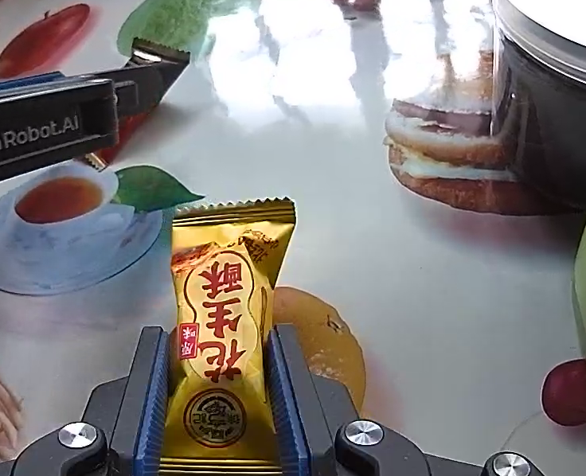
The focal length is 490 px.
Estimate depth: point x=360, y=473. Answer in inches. roughly 3.1 inches
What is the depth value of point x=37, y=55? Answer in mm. roughly 283 millimeters
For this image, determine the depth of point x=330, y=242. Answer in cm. roughly 15.4 centimeters
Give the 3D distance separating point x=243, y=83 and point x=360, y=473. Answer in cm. roughly 17.1 centimeters
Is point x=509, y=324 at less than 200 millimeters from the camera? yep
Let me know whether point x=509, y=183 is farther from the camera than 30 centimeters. nope
